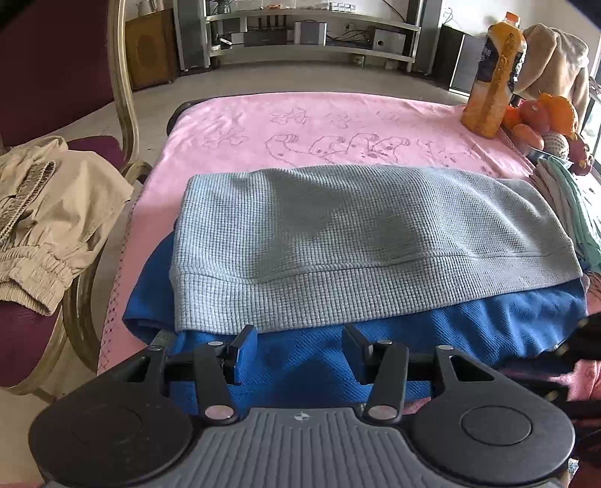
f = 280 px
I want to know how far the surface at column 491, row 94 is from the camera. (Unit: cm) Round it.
37 cm.
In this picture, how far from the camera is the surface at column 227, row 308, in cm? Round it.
18 cm.
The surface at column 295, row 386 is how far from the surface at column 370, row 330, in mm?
60 mm.
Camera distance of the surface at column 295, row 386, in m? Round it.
0.15 m.
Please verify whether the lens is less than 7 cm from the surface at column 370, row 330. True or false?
False.
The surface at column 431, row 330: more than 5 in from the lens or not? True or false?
True.
